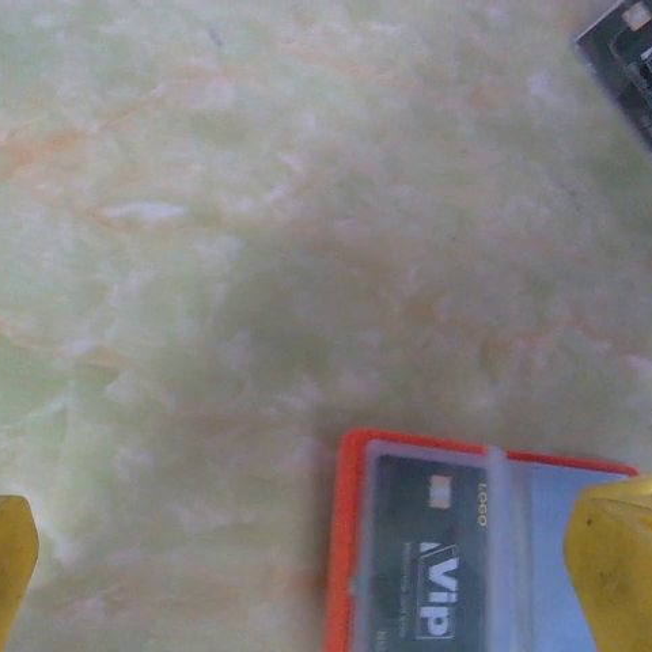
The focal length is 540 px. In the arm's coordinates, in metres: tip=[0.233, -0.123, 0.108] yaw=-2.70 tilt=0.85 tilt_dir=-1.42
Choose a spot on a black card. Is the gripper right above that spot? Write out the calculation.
Black card: at (423, 577)
Going straight down, the gripper lands at: (211, 487)
Gap right in the picture ≈ 0.072 m
Gap up in the picture ≈ -0.028 m
Picture right, in the arm's axes = (cos(yaw), sin(yaw)) = (cos(-2.70), sin(-2.70)) = (-0.904, -0.427)
Picture up, in the arm's axes = (-sin(yaw), cos(yaw)) = (0.427, -0.904)
Move = gap right * picture right + gap up * picture up = 0.072 * (-0.904, -0.427) + (-0.028) * (0.427, -0.904) = (-0.077, -0.005) m
Target = tip + move = (0.233, -0.123) + (-0.077, -0.005) = (0.156, -0.128) m
Length of the move = sqrt((-0.077)^2 + (-0.005)^2) = 0.077 m
Lined up (within 0.02 m)? 0.077 >= 0.02, so no
